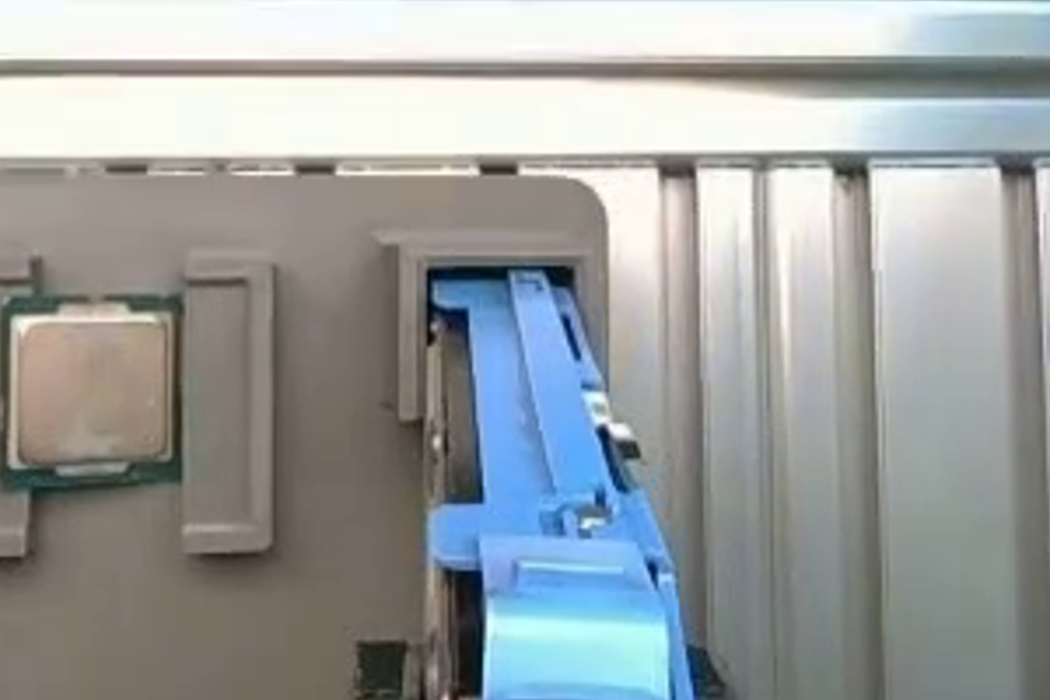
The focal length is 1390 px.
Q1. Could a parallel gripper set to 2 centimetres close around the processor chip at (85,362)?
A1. no

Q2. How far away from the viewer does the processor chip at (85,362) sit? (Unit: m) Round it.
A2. roughly 0.27 metres

